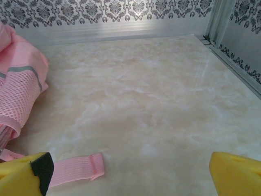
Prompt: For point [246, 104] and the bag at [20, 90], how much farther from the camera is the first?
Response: Subtracting the depth of the bag at [20, 90] from that of point [246, 104] gives 0.048 metres.

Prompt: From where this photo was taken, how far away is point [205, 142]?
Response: The range from the camera to point [205, 142] is 0.194 metres.

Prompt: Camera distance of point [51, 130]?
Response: From the viewpoint of this photo, point [51, 130] is 0.213 metres away.

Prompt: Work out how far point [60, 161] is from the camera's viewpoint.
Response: From the lens, point [60, 161] is about 0.181 metres away.

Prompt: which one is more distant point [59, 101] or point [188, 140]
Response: Seen from the camera, of point [59, 101] and point [188, 140] the further one is point [59, 101].

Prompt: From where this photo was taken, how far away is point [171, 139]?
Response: Point [171, 139] appears at a camera distance of 0.198 metres.

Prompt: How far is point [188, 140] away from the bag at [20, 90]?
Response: As the crow flies, point [188, 140] to the bag at [20, 90] is 0.213 metres.

